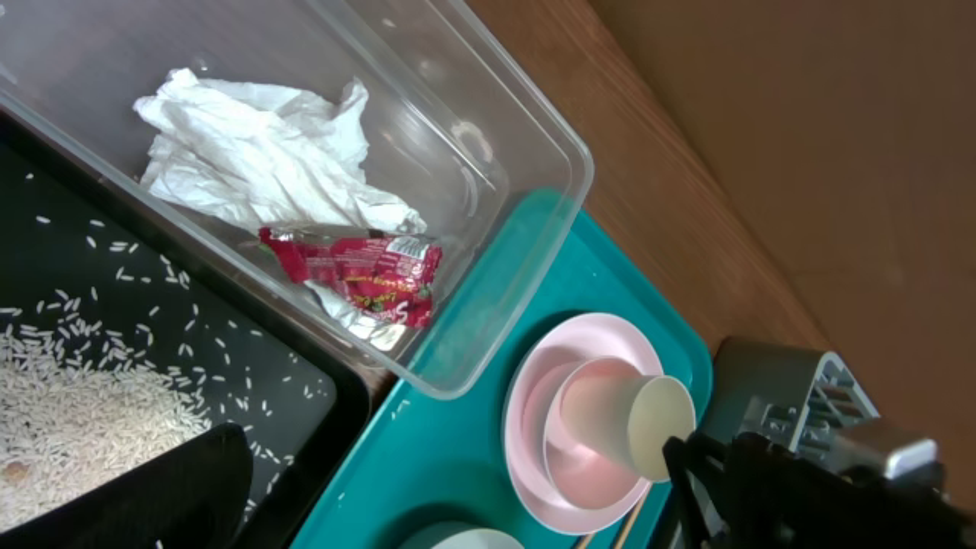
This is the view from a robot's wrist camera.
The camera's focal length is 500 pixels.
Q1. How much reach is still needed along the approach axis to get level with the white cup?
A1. 19.4 cm

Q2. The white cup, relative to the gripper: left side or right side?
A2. right

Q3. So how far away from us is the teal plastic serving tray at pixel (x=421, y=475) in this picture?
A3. 36.2 cm

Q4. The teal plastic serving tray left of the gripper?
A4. yes

